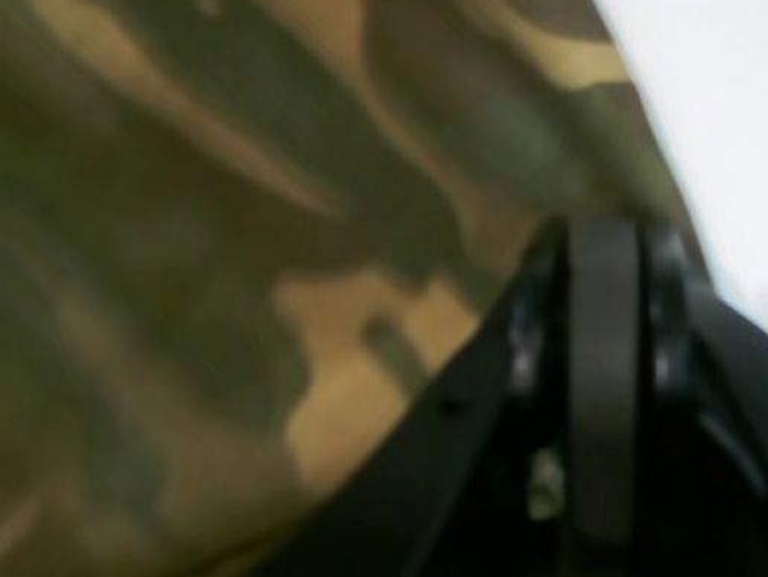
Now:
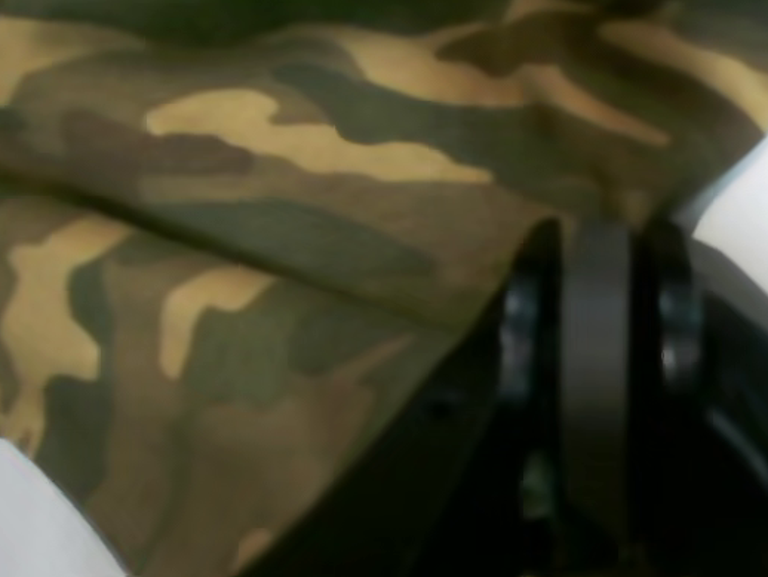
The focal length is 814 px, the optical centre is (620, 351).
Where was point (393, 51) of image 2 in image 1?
out of view
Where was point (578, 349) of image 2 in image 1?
moved
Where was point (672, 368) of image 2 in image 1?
on the gripper
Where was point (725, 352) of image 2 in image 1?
on the gripper
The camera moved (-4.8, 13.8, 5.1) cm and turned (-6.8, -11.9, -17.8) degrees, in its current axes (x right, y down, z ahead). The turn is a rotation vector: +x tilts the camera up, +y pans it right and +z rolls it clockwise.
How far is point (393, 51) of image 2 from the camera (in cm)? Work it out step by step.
In image 1: out of view, so can't triangulate
Depth ≈ 12.0 cm
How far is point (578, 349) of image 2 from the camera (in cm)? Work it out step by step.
In image 1: it moved, so can't triangulate
Depth ≈ 9.1 cm
